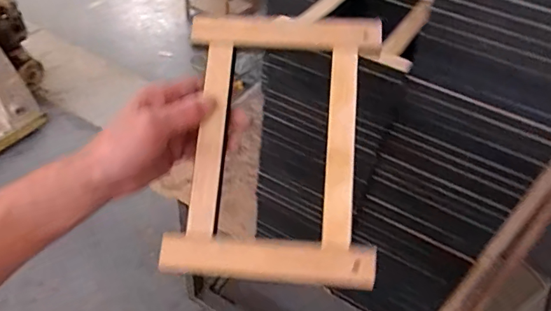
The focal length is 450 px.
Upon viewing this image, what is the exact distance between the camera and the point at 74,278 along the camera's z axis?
1721 millimetres

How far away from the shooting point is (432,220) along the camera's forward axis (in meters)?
0.672

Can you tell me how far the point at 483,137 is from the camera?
54.5 centimetres

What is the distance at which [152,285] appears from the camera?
1.681 meters

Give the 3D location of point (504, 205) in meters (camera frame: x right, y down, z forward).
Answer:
(0.297, 0.065, 0.588)

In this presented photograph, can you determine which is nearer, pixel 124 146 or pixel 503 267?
pixel 124 146

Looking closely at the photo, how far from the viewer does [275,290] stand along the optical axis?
5.134 feet

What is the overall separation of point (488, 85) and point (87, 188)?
418 mm

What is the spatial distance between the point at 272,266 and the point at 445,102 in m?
0.300

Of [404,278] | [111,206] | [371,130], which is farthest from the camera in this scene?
[111,206]

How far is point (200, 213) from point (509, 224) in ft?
1.412

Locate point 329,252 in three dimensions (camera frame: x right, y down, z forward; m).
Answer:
(0.045, 0.080, 0.379)

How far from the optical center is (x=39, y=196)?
37.5 centimetres

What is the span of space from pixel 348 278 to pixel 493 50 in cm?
27.9

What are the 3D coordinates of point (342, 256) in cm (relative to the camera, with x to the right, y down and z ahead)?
(5.6, 8.4, 37.8)

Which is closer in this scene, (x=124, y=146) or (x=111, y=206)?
(x=124, y=146)

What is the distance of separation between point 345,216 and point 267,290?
1.250m

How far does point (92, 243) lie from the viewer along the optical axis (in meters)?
1.852

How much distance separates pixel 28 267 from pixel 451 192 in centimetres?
170.3

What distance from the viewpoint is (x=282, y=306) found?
154.5cm

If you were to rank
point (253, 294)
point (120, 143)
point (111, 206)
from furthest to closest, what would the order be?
point (111, 206) → point (253, 294) → point (120, 143)

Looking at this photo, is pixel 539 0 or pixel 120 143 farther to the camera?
pixel 539 0

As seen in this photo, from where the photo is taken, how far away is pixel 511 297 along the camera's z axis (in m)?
1.762
